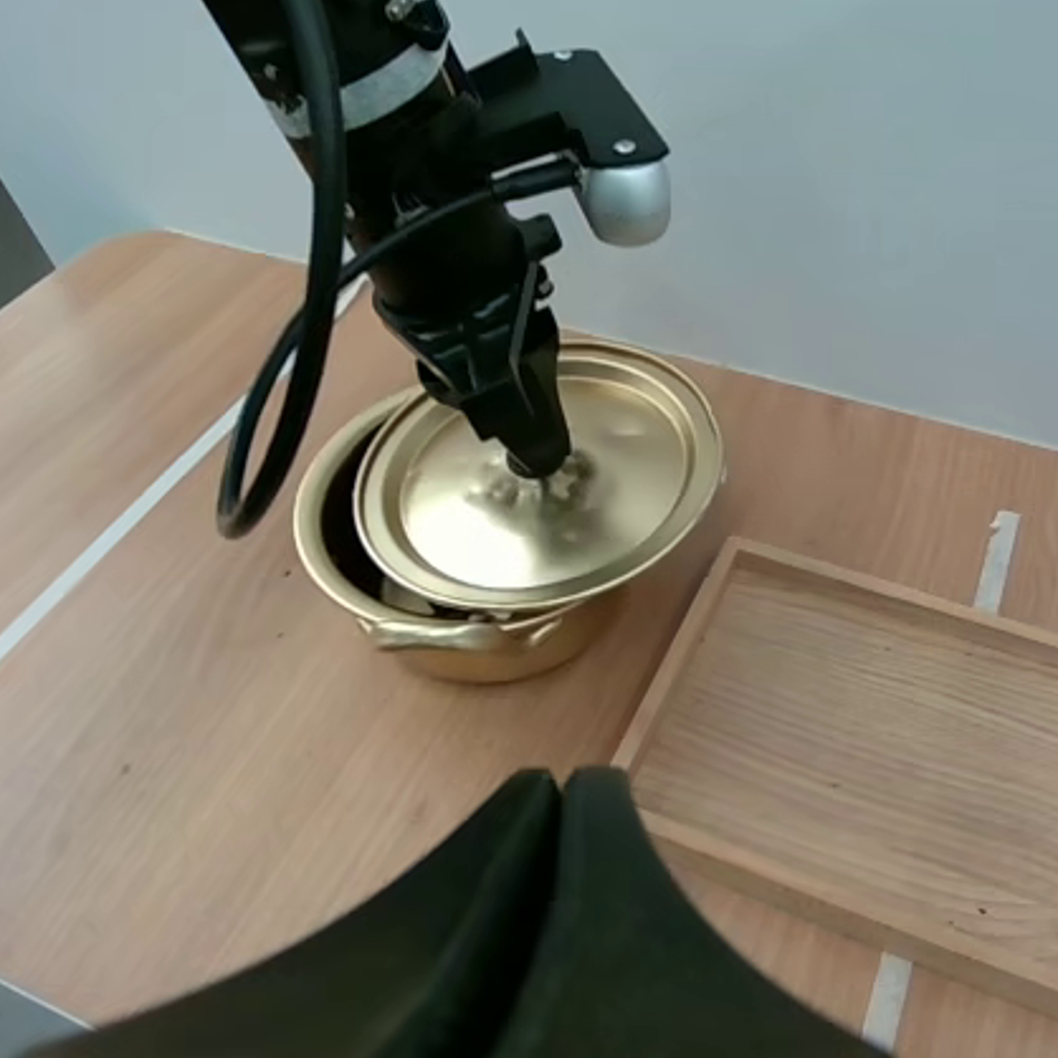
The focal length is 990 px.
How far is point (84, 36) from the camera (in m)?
0.615
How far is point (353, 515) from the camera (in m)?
0.461
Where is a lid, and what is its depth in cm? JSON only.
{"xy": [472, 535], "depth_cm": 42.9}
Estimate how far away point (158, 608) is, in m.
0.499
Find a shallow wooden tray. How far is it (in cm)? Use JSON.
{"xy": [1021, 808], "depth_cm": 41.4}
